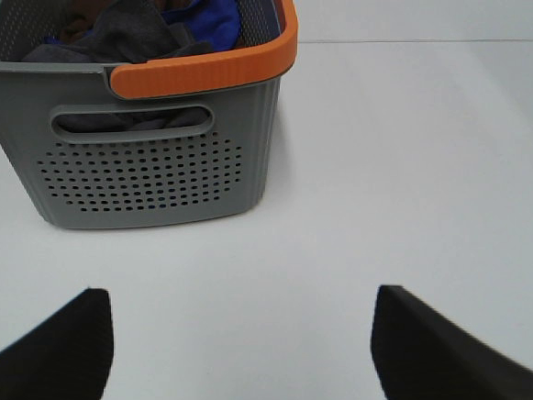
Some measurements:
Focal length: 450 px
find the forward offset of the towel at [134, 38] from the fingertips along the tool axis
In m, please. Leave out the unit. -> 0.394
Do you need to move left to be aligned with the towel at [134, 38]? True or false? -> True.
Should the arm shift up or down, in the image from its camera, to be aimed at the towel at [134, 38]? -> up
